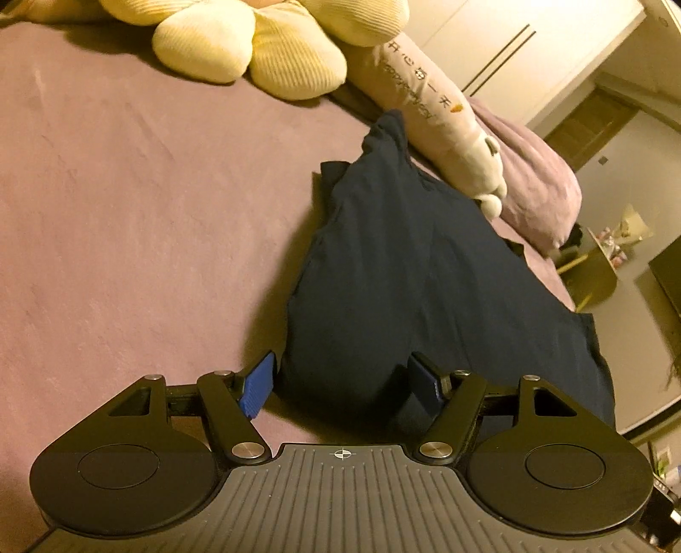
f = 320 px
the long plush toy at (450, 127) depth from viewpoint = 19.7 inches
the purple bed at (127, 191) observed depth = 6.8 inches
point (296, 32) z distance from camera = 13.9 inches
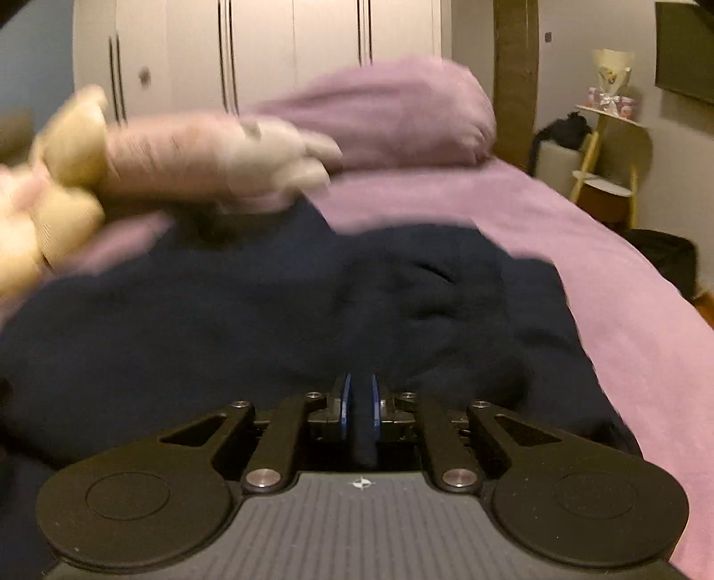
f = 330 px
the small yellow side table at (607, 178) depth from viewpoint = 58.9 inches
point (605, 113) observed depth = 44.6 inches
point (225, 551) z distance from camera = 1.4 inches
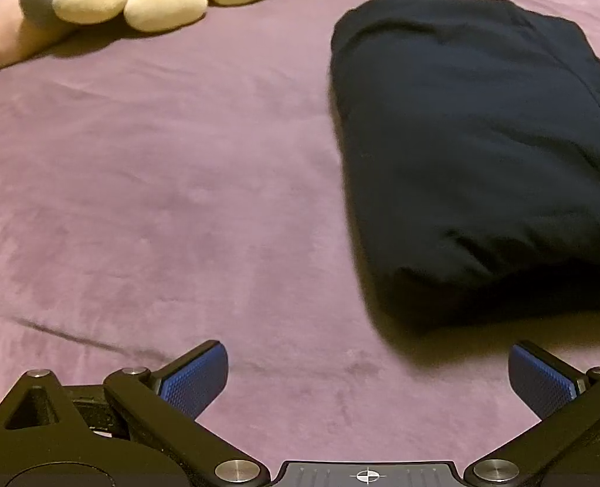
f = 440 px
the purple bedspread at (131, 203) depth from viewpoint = 15.0 inches
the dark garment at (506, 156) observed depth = 9.1 inches
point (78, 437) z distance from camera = 2.7 inches
